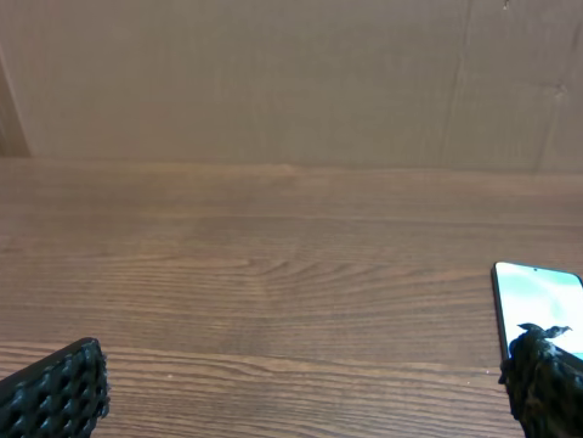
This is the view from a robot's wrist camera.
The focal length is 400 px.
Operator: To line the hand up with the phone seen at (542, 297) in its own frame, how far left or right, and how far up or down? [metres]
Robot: 0.216 m to the right / 0.140 m down
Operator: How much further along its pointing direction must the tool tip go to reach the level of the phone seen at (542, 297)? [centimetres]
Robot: 20.9 cm
